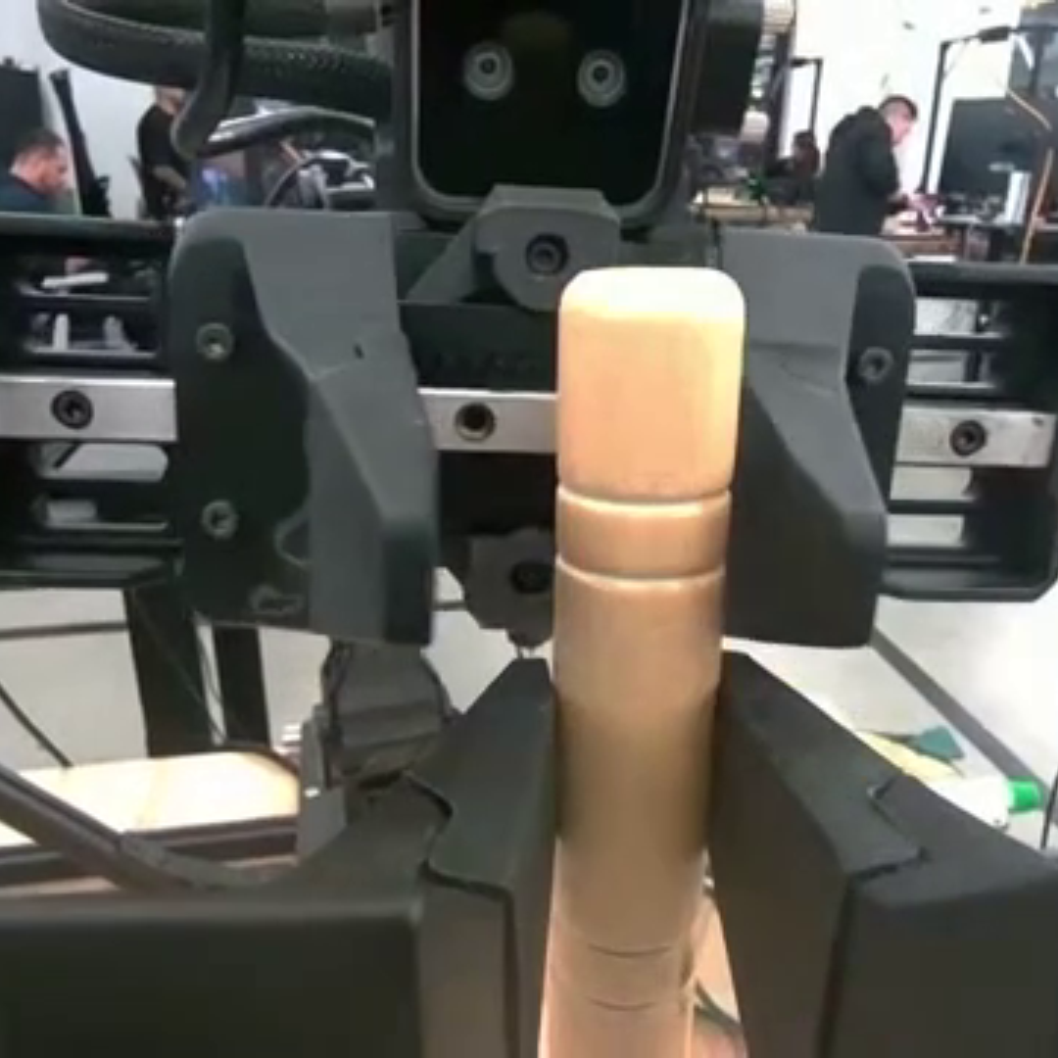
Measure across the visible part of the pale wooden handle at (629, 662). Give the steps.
Physical span ≈ 1.5 cm
Edge pixels: (556, 661), (718, 664)
Apparent span = √((718 − 556)² + (664 − 661)²) = 162 px
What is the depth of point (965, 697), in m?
2.485
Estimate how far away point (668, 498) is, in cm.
8.4
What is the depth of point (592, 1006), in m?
0.100
